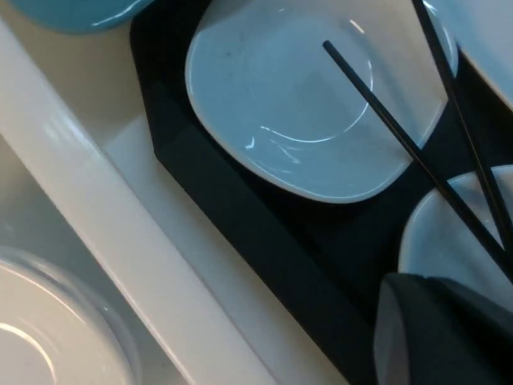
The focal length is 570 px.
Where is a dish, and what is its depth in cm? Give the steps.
Position in the image: (280, 108)
Edge pixels: (214, 0), (425, 141)
Size in the image = √((425 − 214)² + (141 − 0)²) = 254 px
Physical size ≈ 12.8 cm
Distance = focal length × physical size / size in the image = 570 × 12.8 / 254 = 28.7 cm
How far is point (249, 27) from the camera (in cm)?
29.8
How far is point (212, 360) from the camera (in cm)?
15.7
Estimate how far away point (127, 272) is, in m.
0.157
